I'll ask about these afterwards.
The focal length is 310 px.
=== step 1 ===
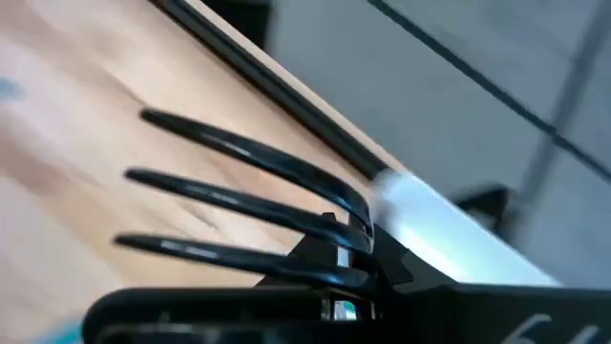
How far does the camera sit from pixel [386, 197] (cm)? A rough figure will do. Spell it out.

twenty-seven centimetres

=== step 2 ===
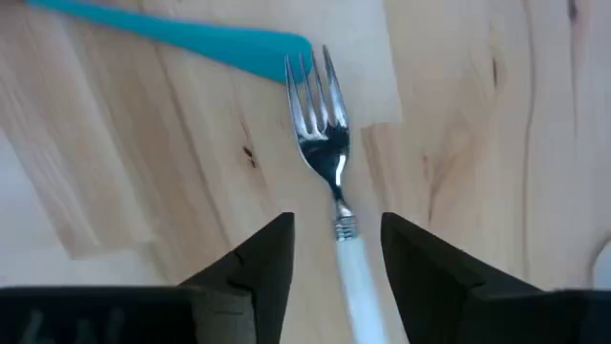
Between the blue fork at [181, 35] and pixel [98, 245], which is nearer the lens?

the blue fork at [181, 35]

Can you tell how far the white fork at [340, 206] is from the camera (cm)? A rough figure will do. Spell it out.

fifteen centimetres

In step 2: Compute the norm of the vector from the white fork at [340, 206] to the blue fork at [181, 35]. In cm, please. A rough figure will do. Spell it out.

ten centimetres

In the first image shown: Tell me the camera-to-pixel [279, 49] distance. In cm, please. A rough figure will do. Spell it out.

one hundred forty-two centimetres

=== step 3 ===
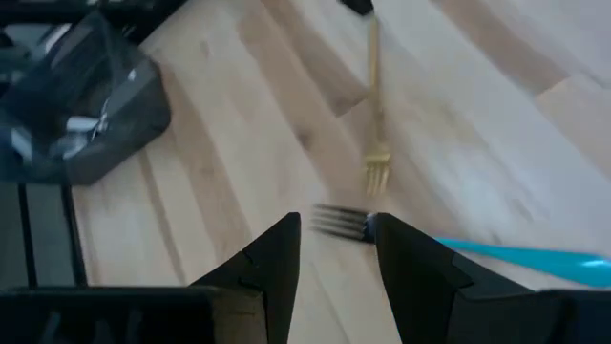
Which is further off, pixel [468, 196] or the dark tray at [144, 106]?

the dark tray at [144, 106]

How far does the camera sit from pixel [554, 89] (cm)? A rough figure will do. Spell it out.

twenty-three centimetres

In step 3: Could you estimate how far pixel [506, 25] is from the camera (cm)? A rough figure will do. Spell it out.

twenty-six centimetres

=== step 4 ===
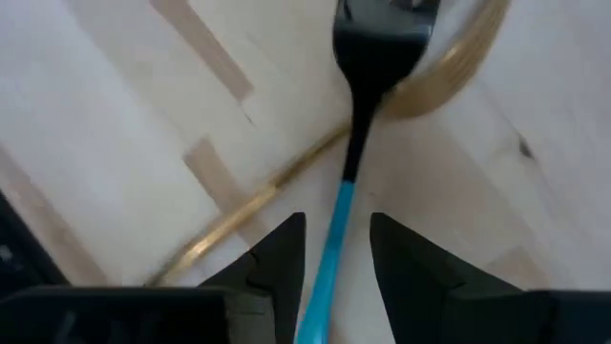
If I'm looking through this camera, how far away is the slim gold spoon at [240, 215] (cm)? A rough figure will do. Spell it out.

twelve centimetres

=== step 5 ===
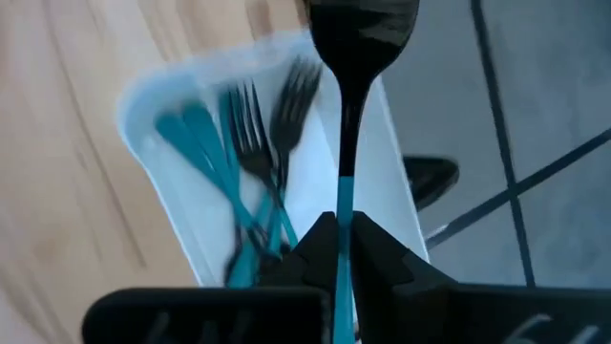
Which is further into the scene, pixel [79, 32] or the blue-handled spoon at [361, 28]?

pixel [79, 32]

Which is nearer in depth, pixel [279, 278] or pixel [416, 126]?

pixel [279, 278]

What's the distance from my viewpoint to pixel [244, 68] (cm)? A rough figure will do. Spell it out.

twenty-three centimetres

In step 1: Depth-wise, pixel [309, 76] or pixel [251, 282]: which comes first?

pixel [251, 282]

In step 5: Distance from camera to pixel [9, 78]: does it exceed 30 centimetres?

no

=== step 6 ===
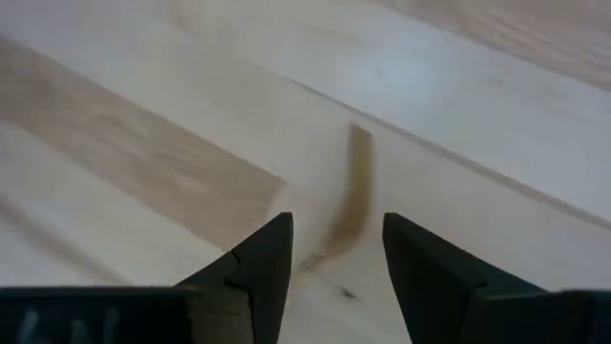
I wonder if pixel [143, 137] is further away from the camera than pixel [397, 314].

yes

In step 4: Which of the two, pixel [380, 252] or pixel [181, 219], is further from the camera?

pixel [181, 219]

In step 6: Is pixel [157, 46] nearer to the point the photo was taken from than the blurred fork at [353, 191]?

no

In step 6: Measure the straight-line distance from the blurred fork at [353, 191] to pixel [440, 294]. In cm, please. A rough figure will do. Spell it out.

eight centimetres

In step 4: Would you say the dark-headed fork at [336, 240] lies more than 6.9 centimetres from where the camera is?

yes

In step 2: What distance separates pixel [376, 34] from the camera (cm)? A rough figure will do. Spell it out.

thirteen centimetres

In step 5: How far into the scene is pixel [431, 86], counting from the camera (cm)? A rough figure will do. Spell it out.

one hundred thirty-eight centimetres

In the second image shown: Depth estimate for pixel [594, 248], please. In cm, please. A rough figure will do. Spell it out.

sixteen centimetres

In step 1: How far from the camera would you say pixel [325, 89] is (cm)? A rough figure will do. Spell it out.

one hundred forty centimetres

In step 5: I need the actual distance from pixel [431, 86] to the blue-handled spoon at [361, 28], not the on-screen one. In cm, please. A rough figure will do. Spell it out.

one hundred forty-four centimetres

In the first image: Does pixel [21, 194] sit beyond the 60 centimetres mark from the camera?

no

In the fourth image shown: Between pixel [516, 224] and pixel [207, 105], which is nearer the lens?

pixel [516, 224]

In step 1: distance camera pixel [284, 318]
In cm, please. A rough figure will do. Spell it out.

four centimetres

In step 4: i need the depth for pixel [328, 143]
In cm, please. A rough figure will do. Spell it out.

eleven centimetres

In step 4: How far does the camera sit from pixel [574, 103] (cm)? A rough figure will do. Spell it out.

nine centimetres

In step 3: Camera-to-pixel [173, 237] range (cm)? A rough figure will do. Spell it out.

thirty-four centimetres

